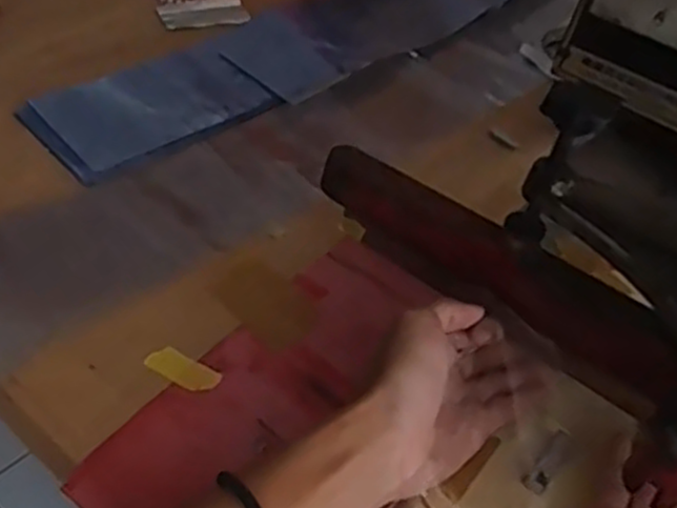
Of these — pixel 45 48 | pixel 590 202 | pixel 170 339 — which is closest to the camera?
pixel 590 202

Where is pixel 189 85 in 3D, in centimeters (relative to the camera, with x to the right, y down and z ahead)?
(-12.8, -14.5, 66.7)

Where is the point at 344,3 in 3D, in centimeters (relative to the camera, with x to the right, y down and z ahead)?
(0.5, -25.7, 81.7)

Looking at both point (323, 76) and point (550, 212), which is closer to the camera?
point (550, 212)

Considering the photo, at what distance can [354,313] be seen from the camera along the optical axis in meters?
0.53

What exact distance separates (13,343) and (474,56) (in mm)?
533

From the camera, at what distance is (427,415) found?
41.0 centimetres

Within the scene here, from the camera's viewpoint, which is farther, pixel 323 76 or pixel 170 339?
pixel 323 76

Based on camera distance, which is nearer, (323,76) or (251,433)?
(251,433)

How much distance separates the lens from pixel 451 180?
2.235 feet

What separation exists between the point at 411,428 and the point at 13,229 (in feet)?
0.99

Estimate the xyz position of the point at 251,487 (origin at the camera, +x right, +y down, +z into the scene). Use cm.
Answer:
(-4.2, 11.1, 38.0)

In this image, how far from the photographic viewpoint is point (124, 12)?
0.76 meters

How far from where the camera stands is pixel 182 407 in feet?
1.49

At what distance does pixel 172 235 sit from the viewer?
543 millimetres

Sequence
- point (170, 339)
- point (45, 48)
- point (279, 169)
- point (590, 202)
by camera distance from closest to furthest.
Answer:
point (590, 202) < point (170, 339) < point (279, 169) < point (45, 48)

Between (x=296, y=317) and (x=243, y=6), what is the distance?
419mm

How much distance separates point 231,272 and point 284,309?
0.146 feet

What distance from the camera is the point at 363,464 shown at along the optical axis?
0.39 m

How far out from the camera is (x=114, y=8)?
756mm

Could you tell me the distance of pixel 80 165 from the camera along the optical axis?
57.3 centimetres

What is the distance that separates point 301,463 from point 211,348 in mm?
125

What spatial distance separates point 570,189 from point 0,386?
33.4 centimetres
